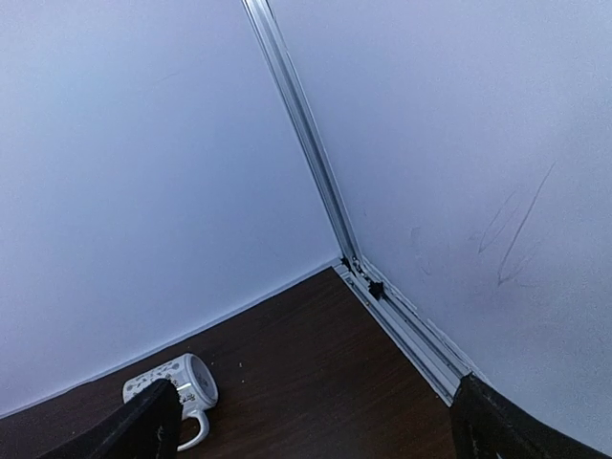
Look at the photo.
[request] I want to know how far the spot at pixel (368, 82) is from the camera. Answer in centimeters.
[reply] 30.3 cm.
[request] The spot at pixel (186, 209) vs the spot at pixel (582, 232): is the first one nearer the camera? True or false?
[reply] False.
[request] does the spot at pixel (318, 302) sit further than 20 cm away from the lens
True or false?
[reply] True.
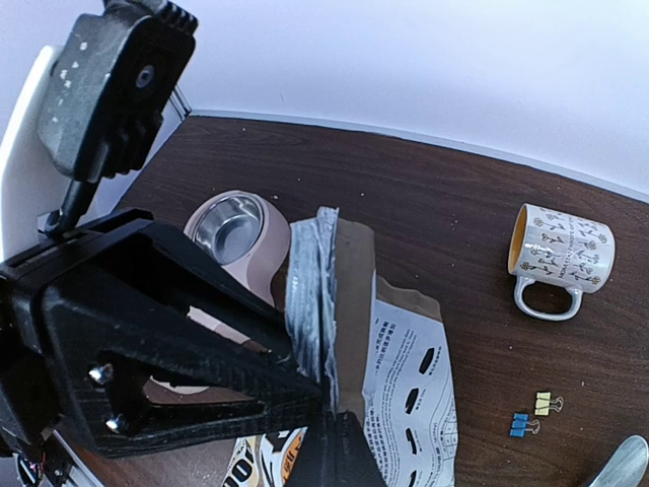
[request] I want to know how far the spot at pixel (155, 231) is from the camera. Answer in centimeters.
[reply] 11.7 cm.
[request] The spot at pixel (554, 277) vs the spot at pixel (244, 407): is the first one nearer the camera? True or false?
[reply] False.
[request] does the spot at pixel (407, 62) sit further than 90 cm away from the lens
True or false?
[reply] False.
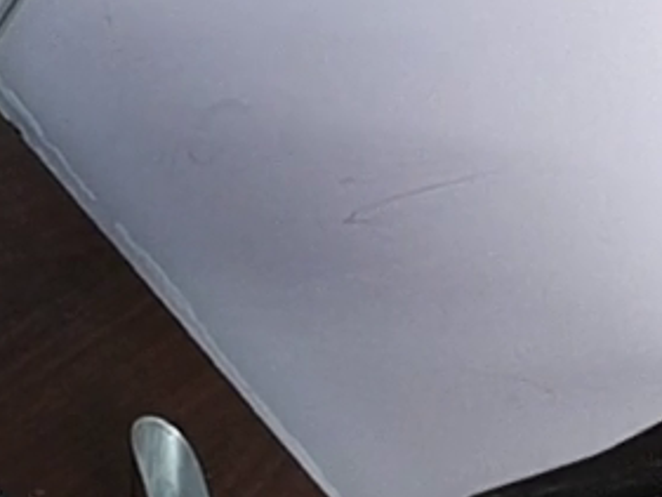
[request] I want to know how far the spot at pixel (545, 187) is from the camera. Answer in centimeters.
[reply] 60.8 cm.
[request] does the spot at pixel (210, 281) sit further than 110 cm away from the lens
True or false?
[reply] False.
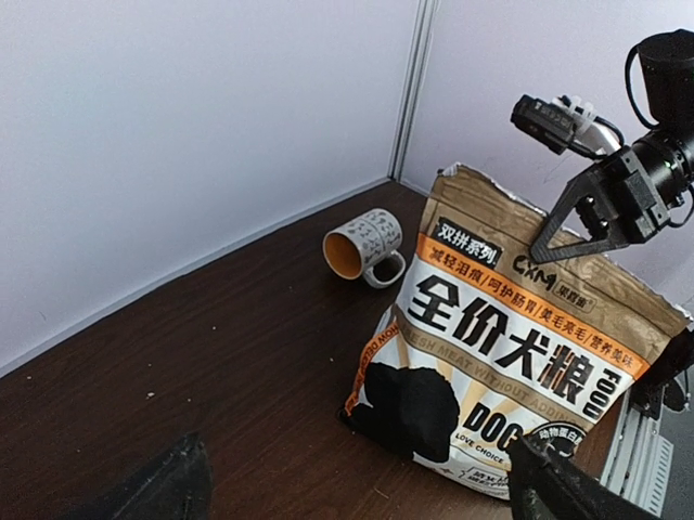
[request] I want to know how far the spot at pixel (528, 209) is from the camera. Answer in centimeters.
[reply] 26.1 cm.
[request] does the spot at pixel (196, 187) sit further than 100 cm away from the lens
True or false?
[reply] False.
